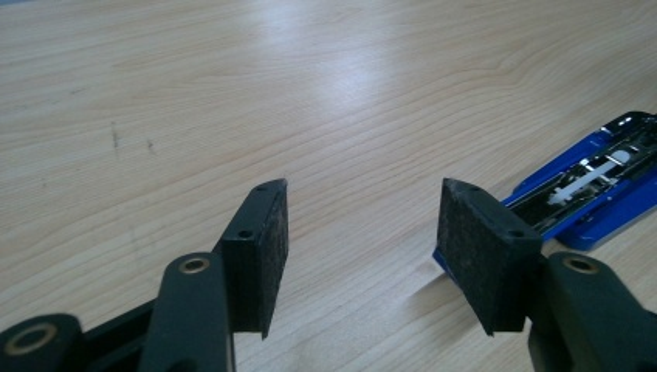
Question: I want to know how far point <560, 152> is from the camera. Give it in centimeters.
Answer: I'd say 23.0 cm.

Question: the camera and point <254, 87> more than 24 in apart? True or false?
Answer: false

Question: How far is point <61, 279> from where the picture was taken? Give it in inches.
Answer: Approximately 6.6 in.

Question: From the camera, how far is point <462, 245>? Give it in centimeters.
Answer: The depth is 8.8 cm.

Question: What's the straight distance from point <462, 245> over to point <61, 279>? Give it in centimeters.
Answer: My estimate is 18.9 cm.

